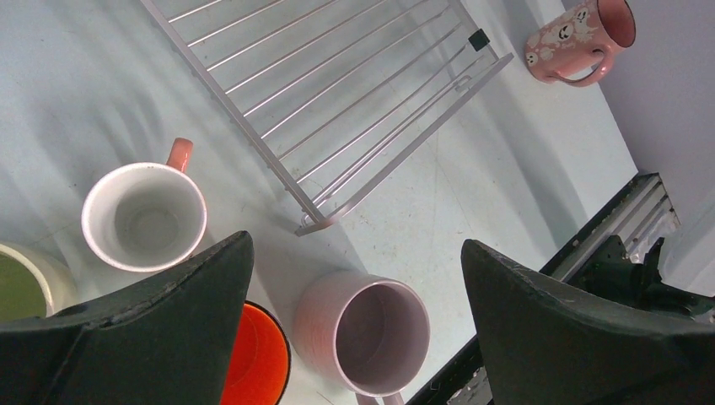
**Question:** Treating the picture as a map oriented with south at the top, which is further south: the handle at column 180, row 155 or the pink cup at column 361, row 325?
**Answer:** the handle

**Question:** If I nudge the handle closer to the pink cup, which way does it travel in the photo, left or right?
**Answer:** right

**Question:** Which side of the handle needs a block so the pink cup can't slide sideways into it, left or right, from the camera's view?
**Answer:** right

